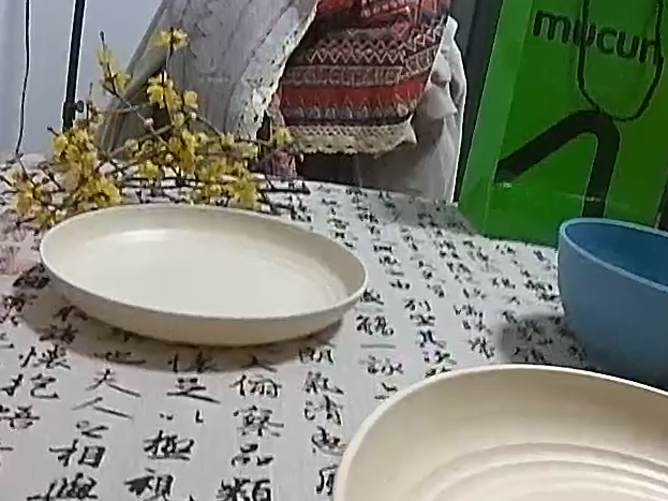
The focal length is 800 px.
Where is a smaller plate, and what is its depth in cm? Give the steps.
Position in the image: (199, 276)
Endpoints: (42, 261), (363, 291)
Apparent size = √((363 − 42)² + (291 − 261)²) = 322 px
Real size ≈ 19.8 cm
Depth = focal length × real size ÷ apparent size = 800 × 19.8 ÷ 322 = 49.2 cm
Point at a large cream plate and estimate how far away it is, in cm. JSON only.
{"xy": [622, 499], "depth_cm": 22.8}
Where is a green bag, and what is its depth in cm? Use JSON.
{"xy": [592, 58], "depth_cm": 66.5}
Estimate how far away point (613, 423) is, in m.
0.238
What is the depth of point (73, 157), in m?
0.543
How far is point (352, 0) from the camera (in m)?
1.141
